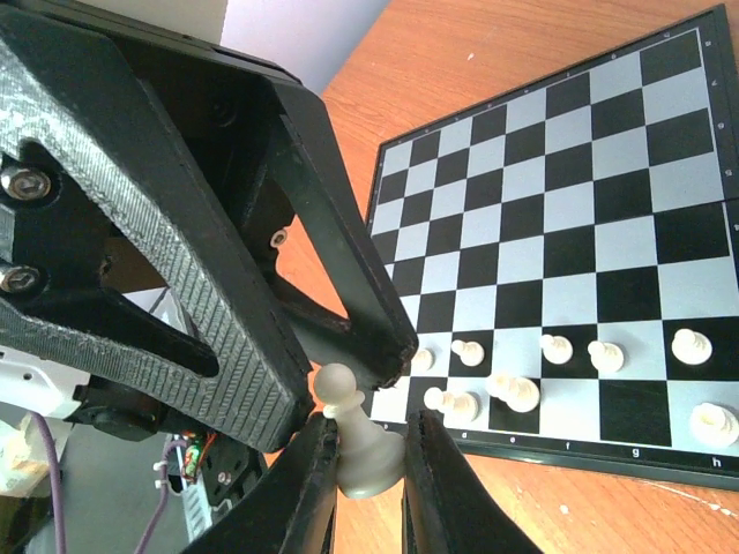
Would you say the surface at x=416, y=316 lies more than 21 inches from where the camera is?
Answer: No
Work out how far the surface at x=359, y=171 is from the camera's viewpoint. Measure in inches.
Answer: About 19.4 inches from the camera.
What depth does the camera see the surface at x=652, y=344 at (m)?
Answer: Roughly 0.232 metres.
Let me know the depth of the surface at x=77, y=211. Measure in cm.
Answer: Roughly 8.8 centimetres from the viewpoint.
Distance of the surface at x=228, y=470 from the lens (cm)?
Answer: 43.7 centimetres from the camera.
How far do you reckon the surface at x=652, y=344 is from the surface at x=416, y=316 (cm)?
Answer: 15.7 centimetres
